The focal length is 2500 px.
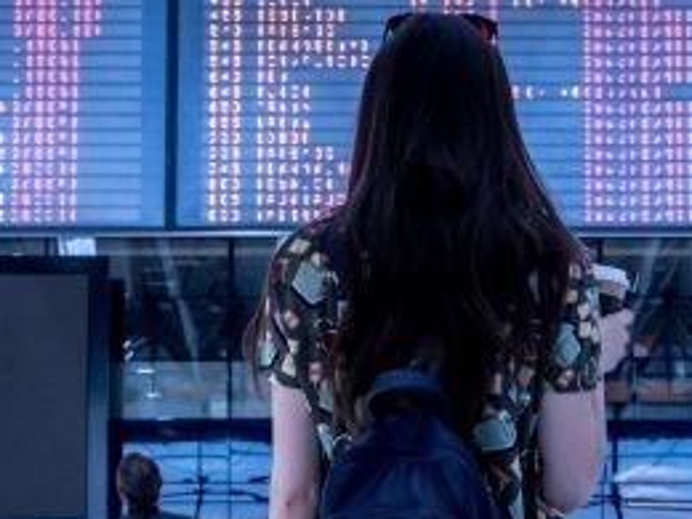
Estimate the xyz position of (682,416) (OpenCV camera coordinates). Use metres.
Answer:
(4.22, 1.97, 31.19)

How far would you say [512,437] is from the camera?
2.79 metres

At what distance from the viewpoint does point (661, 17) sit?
13.7 metres

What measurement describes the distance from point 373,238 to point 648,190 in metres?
10.9

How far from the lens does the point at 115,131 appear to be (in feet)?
45.4

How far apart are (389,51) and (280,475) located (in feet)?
1.68

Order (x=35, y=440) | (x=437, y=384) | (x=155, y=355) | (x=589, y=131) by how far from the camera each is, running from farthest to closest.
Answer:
(x=155, y=355) → (x=35, y=440) → (x=589, y=131) → (x=437, y=384)

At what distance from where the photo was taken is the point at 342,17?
45.0 feet

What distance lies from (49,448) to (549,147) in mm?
4787

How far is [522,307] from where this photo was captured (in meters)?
2.82

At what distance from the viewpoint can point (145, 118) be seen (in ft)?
45.3

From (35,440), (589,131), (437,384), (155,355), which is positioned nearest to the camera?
(437,384)

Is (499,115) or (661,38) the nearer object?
(499,115)

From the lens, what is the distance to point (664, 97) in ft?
44.7

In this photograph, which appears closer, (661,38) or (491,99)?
(491,99)

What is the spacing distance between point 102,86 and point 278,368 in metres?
11.1

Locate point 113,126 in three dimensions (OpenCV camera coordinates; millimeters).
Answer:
(-1279, -731, 13849)

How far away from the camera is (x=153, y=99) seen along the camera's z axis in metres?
13.8

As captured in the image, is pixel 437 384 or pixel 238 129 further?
pixel 238 129

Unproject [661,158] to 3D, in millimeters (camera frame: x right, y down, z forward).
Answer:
(1722, -553, 13618)

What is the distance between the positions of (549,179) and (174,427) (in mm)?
16928

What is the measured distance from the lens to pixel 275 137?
13667 millimetres

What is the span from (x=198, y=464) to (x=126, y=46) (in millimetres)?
16511
